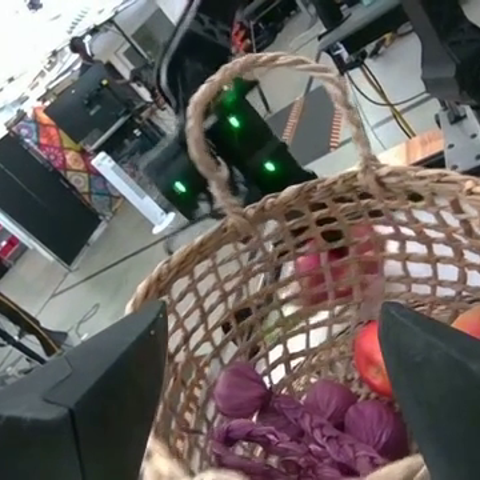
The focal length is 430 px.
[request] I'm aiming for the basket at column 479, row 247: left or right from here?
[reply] right
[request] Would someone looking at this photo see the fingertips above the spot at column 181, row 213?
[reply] no
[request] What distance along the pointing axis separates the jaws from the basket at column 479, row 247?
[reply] 216 mm
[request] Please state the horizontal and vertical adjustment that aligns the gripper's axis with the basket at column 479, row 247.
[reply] 178 mm right / 61 mm down
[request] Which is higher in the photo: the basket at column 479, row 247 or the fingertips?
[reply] the basket at column 479, row 247
